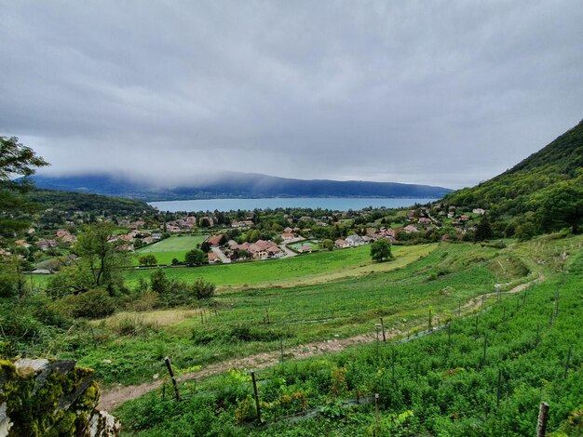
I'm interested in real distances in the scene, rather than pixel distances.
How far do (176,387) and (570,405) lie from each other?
8508 millimetres

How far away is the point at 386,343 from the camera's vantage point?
1077 cm

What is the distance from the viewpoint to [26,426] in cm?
351

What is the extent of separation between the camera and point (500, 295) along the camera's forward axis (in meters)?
16.4

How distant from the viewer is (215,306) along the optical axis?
2397cm

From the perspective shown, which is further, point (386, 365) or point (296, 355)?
point (296, 355)

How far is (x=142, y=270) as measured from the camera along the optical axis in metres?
56.8

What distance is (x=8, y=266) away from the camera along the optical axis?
62.5ft

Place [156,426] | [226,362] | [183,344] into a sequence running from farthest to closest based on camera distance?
1. [183,344]
2. [226,362]
3. [156,426]

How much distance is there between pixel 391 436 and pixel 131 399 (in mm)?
7277

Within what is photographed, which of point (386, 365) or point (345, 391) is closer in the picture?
point (345, 391)

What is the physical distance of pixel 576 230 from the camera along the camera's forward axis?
35.8 metres

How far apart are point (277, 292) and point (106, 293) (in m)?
18.1

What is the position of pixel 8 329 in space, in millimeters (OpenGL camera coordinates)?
(-12218, -4811, -11422)

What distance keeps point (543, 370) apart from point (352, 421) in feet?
16.3

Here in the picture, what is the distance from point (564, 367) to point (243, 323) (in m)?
12.8

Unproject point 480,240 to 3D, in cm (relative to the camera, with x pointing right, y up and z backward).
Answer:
(4204, -488, -5891)

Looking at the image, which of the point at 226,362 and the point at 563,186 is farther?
the point at 563,186

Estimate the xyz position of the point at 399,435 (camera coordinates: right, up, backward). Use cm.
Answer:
(214, -432, -525)

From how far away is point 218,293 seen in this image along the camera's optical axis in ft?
114

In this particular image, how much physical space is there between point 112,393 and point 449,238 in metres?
76.5

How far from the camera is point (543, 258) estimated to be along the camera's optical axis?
26219 mm

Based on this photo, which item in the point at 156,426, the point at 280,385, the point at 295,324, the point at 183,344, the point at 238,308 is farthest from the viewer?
the point at 238,308
